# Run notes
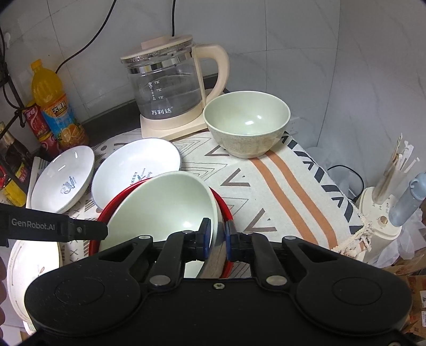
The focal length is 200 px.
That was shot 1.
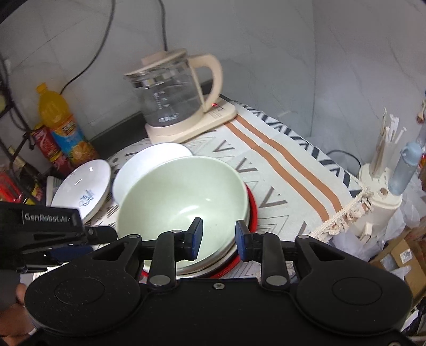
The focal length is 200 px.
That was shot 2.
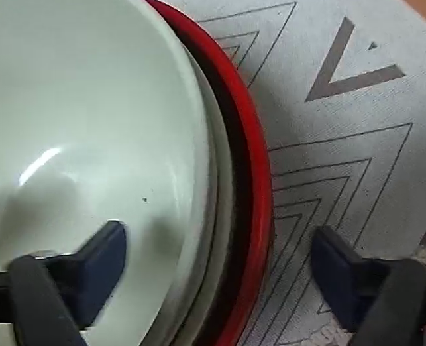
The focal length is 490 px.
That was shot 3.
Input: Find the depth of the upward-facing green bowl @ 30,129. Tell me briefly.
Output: 17.6 cm, roughly.
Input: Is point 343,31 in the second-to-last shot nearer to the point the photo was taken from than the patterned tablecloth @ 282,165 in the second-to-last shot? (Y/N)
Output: N
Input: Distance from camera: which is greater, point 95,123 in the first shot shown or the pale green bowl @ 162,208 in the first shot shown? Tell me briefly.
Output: Point 95,123 in the first shot shown lies farther out.
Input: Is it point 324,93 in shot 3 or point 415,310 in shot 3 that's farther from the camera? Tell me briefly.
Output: Point 324,93 in shot 3, it's more distant.
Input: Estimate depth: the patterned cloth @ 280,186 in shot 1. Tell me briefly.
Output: 29.2 cm, roughly.
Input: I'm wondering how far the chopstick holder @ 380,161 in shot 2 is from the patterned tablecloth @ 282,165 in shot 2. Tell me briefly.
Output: Looks like 43.8 cm.
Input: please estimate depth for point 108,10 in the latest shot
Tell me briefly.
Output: I'd estimate 13.0 cm.
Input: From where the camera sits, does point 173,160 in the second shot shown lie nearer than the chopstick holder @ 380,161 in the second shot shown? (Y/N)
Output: Y
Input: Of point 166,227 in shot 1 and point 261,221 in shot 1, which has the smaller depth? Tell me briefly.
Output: I'd say point 166,227 in shot 1.
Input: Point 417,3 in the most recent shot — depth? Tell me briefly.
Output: I'd estimate 20.2 cm.
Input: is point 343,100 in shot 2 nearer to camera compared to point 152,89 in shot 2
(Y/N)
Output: N
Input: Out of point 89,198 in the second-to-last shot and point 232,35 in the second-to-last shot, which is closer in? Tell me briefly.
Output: Should be point 89,198 in the second-to-last shot.
